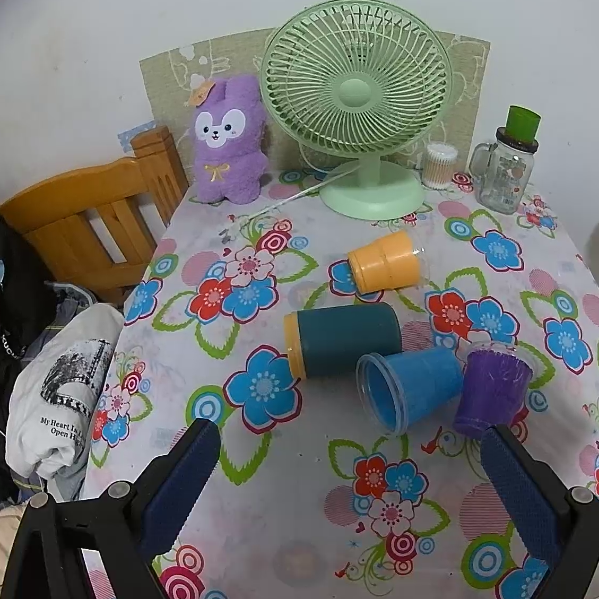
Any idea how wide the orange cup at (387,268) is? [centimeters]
Probably around 8 centimeters.

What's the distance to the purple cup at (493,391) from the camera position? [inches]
It's roughly 10 inches from the lens.

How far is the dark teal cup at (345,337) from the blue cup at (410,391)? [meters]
0.08 meters or so.

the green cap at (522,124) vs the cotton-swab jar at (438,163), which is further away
I'd go with the cotton-swab jar.

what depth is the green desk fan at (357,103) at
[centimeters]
That's 29 centimeters.

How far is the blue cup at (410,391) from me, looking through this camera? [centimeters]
Around 26 centimeters.

